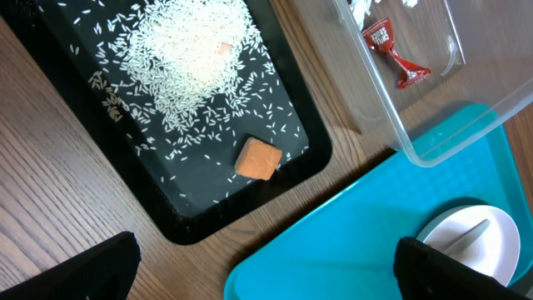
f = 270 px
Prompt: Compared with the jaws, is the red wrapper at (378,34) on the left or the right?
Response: right

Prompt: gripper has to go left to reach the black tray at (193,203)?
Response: Yes.

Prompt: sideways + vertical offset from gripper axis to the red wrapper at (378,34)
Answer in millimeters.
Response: right by 115, up by 58

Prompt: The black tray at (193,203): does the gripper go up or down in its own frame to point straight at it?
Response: down

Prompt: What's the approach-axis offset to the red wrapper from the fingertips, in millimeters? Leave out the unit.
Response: 232

